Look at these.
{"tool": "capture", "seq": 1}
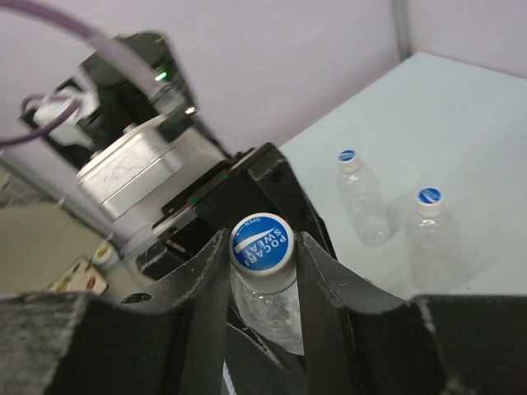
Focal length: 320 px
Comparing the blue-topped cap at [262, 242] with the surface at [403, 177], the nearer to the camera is the blue-topped cap at [262, 242].
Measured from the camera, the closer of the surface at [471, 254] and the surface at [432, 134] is the surface at [471, 254].
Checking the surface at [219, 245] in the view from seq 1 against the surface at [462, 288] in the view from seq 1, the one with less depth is the surface at [219, 245] in the view from seq 1.
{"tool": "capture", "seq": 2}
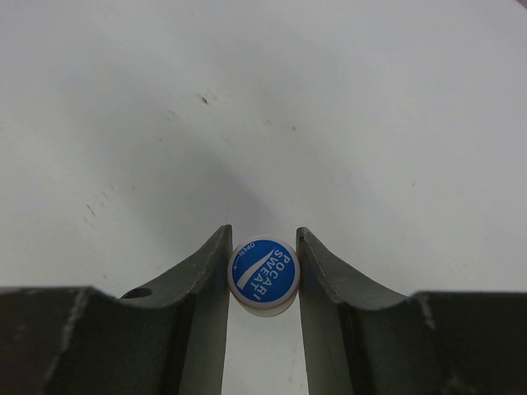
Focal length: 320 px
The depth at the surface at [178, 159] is 8.3 inches.
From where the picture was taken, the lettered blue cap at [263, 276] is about 4.8 inches away.
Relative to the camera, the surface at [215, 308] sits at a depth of 3.9 inches.
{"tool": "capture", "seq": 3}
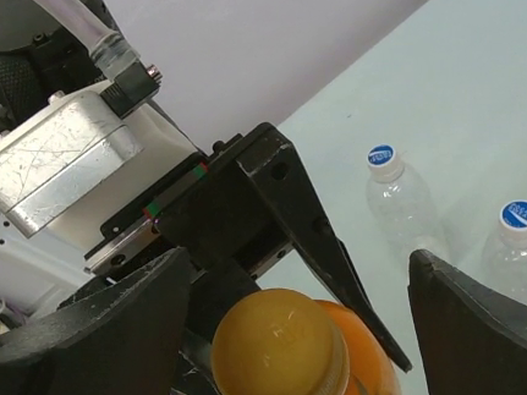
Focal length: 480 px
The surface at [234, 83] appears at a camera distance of 33.8 inches.
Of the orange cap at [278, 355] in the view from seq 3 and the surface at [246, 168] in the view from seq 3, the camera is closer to the orange cap at [278, 355] in the view from seq 3.
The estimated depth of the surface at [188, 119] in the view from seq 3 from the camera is 33.5 inches.
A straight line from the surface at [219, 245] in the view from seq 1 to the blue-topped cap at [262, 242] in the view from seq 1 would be 0.7 inches long.
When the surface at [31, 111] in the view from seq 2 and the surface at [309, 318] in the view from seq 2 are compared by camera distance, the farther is the surface at [31, 111] in the view from seq 2.
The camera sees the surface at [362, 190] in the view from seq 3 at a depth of 27.3 inches.
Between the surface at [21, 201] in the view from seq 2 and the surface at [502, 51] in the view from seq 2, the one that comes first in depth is the surface at [502, 51] in the view from seq 2.
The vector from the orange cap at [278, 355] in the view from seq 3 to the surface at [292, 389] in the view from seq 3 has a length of 0.4 inches.
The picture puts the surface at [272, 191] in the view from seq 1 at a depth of 7.3 inches.
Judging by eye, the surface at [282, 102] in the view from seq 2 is 8.0 inches from the camera.
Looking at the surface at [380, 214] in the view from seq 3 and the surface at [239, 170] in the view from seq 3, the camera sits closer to the surface at [239, 170] in the view from seq 3.
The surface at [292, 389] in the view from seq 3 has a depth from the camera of 5.2 inches.
